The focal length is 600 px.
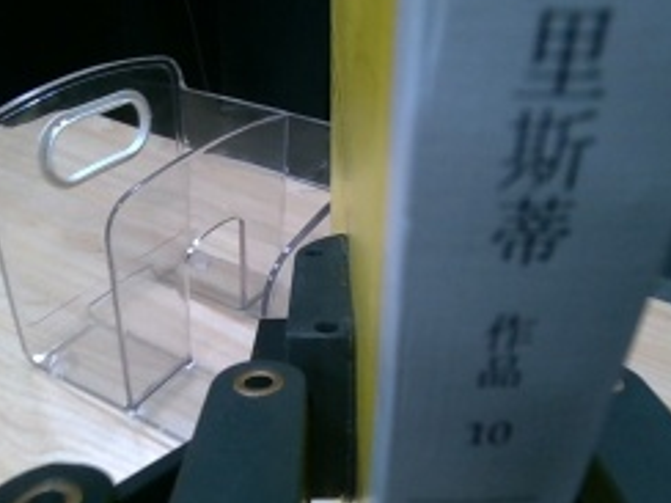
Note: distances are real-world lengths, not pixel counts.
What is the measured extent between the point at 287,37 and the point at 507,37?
5.346ft

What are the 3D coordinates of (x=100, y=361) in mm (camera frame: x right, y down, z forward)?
(-133, 62, 339)

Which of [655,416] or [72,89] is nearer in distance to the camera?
[655,416]

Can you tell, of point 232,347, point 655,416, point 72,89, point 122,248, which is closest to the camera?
point 655,416

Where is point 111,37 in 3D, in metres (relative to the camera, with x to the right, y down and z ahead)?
(-0.545, -0.522, 1.444)

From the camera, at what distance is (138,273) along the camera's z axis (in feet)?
0.901

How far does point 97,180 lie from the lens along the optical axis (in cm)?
34.1

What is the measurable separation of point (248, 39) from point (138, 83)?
1.284 m

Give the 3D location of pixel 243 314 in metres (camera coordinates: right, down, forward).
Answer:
(-0.059, 0.040, 0.384)

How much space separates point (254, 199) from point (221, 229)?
0.093 feet

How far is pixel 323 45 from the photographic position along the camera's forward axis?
159.9 cm

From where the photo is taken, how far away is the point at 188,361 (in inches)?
13.28

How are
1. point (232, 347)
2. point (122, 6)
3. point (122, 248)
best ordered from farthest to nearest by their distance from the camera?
point (122, 6)
point (232, 347)
point (122, 248)

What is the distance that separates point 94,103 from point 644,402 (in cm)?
31.5

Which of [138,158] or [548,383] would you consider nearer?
[548,383]

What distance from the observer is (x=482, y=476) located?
5.4 centimetres

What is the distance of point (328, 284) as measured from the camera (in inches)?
3.60

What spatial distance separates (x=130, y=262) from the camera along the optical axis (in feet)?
0.878

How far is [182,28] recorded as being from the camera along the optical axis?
58.32 inches

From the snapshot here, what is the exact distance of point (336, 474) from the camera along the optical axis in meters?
0.082

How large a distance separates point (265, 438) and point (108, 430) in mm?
274

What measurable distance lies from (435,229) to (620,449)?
37 mm

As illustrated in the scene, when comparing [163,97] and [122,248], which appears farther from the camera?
[163,97]
